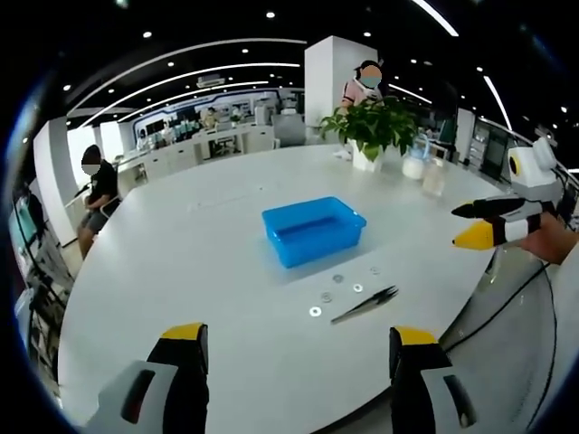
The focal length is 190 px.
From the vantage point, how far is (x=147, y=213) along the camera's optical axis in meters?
0.50

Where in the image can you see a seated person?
(99, 194)

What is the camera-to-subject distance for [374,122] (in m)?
0.54

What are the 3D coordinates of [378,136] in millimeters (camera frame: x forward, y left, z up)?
(582, -281, 356)

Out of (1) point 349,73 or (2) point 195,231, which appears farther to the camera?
(1) point 349,73

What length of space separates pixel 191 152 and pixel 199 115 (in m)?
2.88

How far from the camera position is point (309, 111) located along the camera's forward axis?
280.4 centimetres

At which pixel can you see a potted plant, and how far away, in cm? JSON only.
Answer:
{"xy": [375, 127], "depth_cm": 54.3}

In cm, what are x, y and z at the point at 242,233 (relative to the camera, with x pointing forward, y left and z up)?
(40.2, 12.6, 0.2)

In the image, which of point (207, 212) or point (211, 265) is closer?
point (211, 265)

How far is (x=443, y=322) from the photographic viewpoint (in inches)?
8.40

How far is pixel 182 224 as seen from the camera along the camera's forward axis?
440mm

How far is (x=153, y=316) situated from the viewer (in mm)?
226

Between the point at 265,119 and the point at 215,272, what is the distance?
9.838 feet

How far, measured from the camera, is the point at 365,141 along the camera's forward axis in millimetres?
635

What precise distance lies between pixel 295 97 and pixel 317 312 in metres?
5.78

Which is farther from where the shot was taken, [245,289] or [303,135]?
[303,135]

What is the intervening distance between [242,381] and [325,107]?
10.358ft

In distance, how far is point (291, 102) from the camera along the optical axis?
4.47 metres
